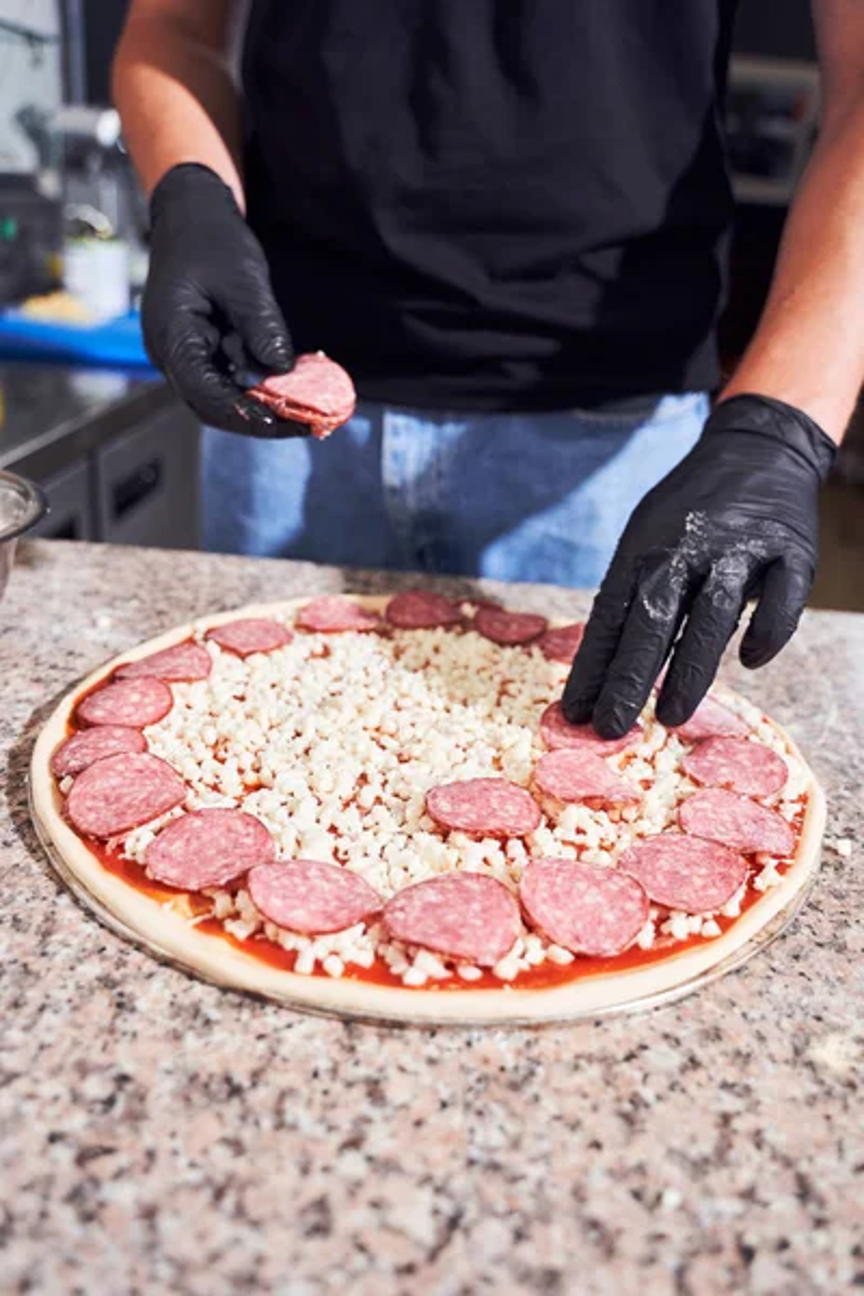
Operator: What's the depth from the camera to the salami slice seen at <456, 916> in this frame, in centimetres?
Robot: Looking through the camera, the salami slice seen at <456, 916> is about 81.5 centimetres away.
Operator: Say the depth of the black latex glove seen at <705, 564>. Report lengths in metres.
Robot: Along the camera's viewing axis, the black latex glove seen at <705, 564> is 0.951 metres out.
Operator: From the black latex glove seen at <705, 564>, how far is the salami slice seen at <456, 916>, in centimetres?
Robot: The 3D distance between the black latex glove seen at <705, 564> and the salami slice seen at <456, 916> comes to 25.5 centimetres.
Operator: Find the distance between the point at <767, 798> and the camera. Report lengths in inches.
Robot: The distance from the camera to the point at <767, 798> is 37.3 inches.
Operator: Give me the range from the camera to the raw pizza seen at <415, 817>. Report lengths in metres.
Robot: Seen from the camera, the raw pizza seen at <415, 817> lies at a depth of 0.907 metres.
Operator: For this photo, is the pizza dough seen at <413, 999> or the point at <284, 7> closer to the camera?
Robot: Of the pizza dough seen at <413, 999> and the point at <284, 7>, the shallower in depth is the pizza dough seen at <413, 999>.
